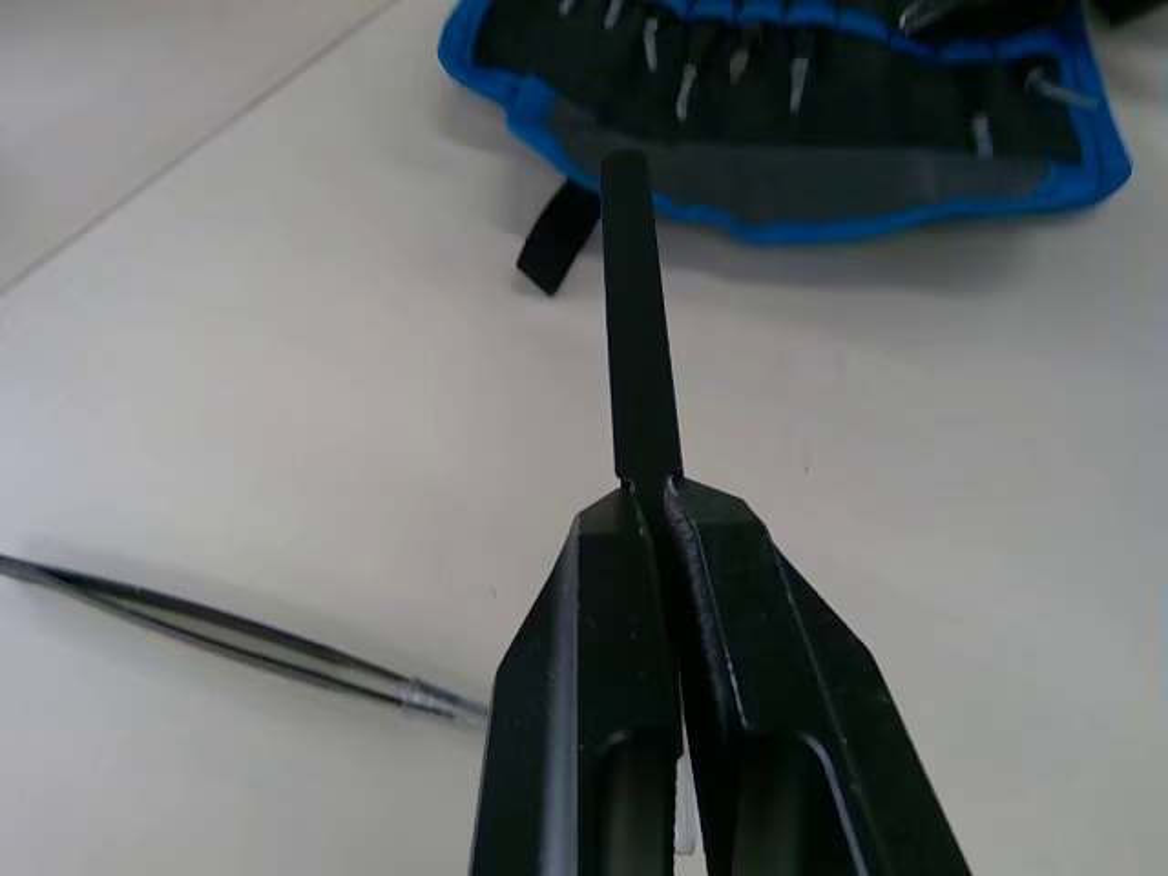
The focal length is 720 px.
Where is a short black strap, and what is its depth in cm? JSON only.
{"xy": [570, 218], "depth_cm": 20.8}
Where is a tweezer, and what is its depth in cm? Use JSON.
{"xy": [281, 652], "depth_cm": 14.5}
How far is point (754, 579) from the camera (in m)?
0.069
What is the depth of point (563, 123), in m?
0.220
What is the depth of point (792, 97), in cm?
23.5
